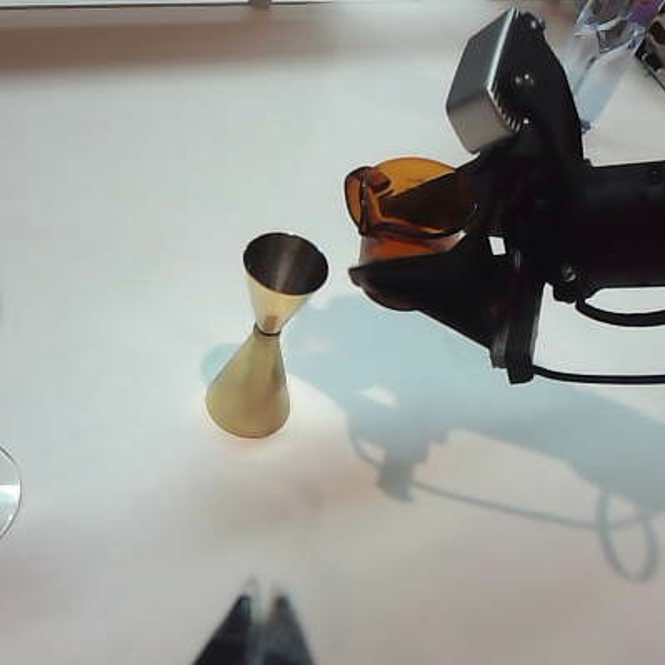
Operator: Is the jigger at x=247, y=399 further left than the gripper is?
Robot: yes
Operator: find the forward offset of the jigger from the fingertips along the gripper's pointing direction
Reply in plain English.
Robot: About 0.296m along the axis.
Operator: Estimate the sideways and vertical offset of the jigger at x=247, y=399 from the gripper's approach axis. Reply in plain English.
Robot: Move the gripper 0.044m to the left and 0.172m down.
